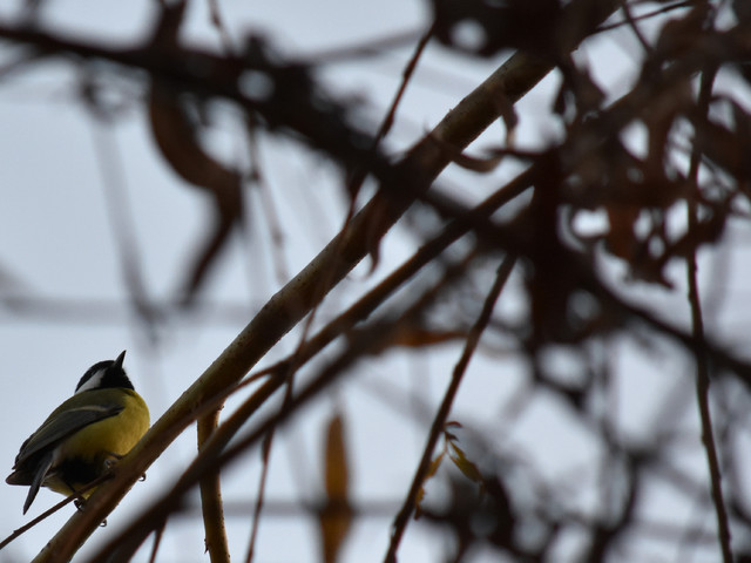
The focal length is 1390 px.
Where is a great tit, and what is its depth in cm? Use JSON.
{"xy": [83, 434], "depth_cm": 82.3}
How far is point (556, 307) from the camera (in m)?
0.387
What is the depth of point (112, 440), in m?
0.831
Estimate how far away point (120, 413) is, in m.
0.853
